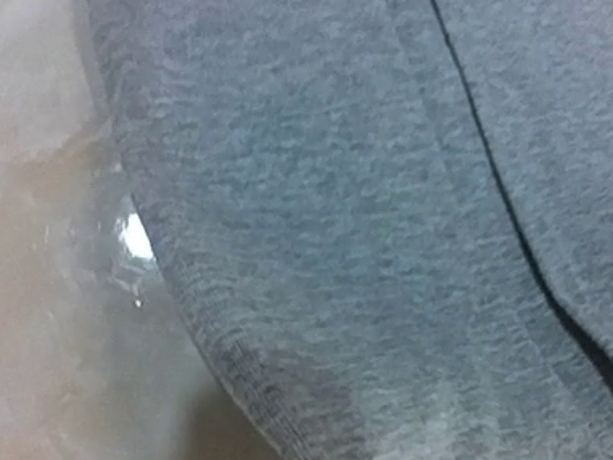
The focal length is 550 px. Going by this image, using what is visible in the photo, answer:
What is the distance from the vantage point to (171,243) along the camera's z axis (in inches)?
5.60

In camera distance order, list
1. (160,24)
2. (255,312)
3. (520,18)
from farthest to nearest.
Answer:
(520,18) > (160,24) > (255,312)

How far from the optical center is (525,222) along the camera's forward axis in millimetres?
168

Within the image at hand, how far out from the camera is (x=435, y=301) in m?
0.153

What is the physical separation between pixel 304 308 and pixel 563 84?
130mm

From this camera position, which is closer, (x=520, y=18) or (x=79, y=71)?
(x=79, y=71)

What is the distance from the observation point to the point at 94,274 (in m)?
0.144

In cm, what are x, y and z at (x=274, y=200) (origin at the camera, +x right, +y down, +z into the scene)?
(-0.9, -0.8, 15.1)

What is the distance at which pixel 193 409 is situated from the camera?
14.2cm

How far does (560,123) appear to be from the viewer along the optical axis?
0.592ft

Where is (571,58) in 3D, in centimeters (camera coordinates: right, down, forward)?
(10.0, -6.8, 18.7)

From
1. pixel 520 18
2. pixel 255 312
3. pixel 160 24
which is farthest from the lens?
pixel 520 18

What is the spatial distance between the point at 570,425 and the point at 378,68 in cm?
12.6

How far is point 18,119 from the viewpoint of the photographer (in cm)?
14.7

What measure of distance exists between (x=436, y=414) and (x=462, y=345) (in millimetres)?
24

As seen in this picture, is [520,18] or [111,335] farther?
[520,18]

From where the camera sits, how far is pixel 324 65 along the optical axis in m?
0.165

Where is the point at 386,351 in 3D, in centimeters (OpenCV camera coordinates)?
(2.1, 3.2, 14.1)

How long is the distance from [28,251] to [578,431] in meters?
0.169

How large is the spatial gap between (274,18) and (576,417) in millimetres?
156

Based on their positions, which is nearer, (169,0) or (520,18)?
(169,0)

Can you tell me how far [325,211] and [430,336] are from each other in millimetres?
46

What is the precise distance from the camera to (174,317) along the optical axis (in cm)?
14.6
